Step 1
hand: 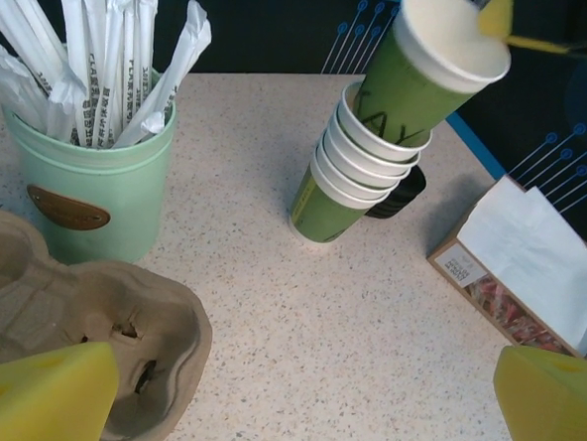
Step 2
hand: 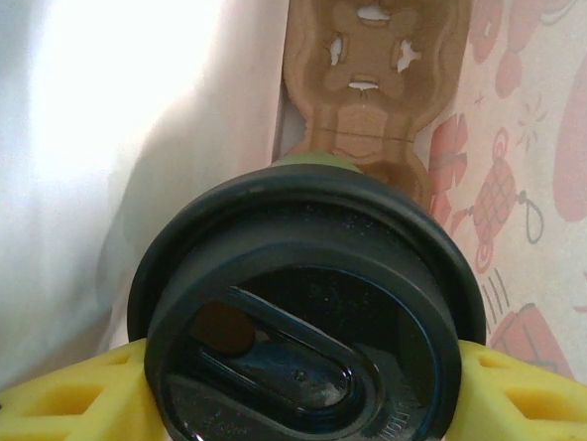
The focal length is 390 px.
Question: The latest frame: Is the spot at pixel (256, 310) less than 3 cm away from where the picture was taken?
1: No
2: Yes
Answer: 1

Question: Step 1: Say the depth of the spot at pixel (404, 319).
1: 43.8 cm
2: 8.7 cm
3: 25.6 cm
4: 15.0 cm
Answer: 1

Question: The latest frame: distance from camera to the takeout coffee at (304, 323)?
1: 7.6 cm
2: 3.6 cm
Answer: 1

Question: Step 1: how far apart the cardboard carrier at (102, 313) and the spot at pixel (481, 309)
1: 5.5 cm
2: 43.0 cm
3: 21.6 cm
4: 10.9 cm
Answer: 2

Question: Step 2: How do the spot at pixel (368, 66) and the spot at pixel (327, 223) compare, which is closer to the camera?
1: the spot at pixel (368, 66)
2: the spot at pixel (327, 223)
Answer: 2

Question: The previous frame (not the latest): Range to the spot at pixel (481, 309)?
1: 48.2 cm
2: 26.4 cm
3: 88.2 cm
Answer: 1

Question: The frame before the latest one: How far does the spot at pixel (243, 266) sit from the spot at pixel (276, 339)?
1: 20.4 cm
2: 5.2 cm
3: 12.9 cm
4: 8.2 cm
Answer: 4

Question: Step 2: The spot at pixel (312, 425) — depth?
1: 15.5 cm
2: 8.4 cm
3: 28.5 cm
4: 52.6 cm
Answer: 2

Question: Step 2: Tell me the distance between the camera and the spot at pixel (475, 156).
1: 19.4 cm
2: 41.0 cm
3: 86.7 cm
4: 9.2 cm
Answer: 1

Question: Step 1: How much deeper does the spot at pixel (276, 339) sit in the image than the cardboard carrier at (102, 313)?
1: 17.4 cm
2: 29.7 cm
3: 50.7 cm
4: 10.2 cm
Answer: 4

